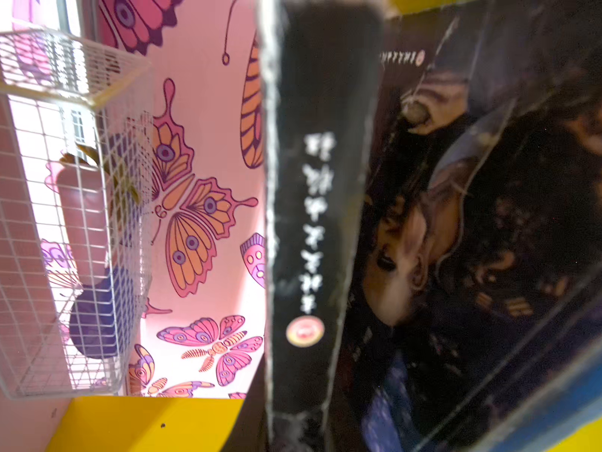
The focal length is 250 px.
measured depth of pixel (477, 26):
89 millimetres
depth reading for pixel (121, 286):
206 millimetres
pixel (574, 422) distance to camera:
69 millimetres
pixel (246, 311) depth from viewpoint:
481 millimetres
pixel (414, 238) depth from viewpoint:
106 millimetres
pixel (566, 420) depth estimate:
69 millimetres
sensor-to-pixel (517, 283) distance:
70 millimetres
